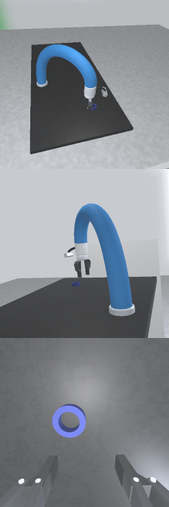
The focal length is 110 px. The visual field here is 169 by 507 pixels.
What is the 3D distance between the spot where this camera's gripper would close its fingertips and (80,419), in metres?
0.059

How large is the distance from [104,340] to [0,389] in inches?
6.69

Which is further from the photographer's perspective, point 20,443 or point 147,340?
point 20,443

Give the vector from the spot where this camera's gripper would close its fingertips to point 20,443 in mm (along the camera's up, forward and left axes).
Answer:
(12, 56, 120)

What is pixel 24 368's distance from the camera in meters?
0.155

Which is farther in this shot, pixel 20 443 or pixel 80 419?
pixel 20 443

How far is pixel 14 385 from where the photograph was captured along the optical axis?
0.535 ft

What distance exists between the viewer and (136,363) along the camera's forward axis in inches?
5.85

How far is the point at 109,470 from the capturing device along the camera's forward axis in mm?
206

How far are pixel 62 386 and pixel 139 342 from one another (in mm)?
120

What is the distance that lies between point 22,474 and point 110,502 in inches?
7.66

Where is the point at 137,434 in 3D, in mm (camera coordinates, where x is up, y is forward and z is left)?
(-21, 181, -91)

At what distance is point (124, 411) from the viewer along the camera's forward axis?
170 millimetres

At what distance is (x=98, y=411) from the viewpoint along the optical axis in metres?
0.171

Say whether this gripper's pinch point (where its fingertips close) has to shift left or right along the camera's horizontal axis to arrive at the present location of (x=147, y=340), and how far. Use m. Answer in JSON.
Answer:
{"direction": "right", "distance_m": 0.080}

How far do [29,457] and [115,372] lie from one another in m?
0.210

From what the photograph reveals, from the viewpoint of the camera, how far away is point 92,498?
23.0 centimetres

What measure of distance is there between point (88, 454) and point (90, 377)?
0.434 ft

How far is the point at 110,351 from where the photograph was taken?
145 millimetres

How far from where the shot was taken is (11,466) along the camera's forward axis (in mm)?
211

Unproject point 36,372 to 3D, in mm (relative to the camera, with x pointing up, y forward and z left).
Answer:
(74, 156, 71)

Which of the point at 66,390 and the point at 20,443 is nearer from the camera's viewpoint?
the point at 66,390

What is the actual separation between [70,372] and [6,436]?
0.522 feet

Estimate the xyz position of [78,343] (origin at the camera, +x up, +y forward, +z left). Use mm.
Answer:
(106, 144, 8)
